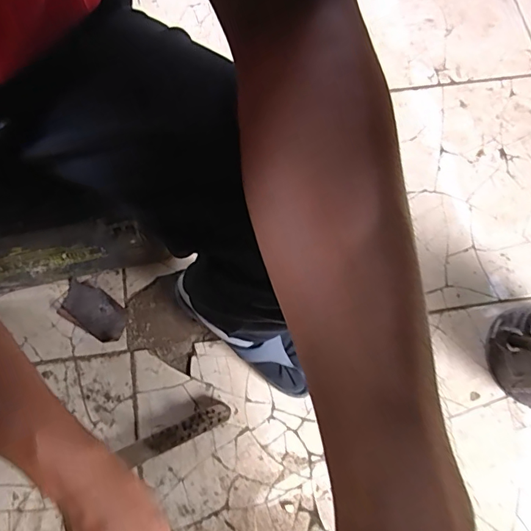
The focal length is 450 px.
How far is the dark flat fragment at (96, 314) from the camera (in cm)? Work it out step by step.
Edge pixels: (66, 292), (124, 330)
Physical span ≈ 10.5 cm
Span in the image = √((124 - 66)² + (330 - 292)²) = 69 px
Depth = focal length · physical span / span in the image = 450 · 10.5 / 69 = 68.5 cm
